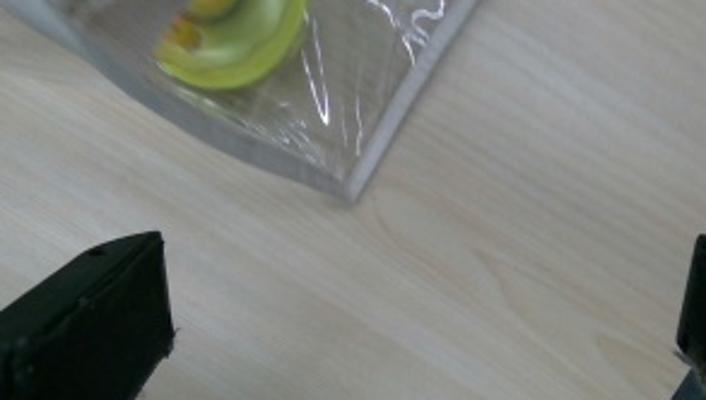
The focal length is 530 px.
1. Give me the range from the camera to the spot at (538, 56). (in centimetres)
29.4 centimetres.
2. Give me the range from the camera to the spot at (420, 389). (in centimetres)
30.0 centimetres.
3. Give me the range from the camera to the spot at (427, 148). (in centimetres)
29.7 centimetres.
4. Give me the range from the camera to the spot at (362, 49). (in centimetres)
29.5 centimetres.
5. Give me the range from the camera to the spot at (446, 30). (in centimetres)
29.4 centimetres.
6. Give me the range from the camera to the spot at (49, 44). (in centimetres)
30.4 centimetres.
